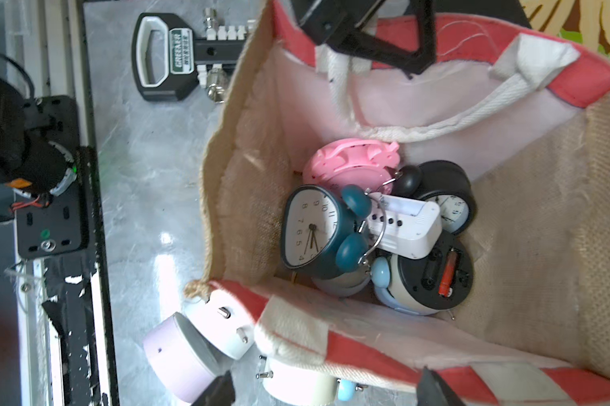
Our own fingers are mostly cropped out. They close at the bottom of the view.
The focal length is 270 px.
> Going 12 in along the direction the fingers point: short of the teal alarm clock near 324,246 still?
No
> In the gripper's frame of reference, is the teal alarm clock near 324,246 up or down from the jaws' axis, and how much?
Down: 1.3 in
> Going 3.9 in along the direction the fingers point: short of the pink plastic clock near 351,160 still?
Yes
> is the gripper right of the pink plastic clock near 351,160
No
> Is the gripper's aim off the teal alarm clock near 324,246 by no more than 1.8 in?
Yes
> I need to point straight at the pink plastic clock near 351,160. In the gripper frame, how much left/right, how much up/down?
Right: 1.3 in / up: 1.0 in
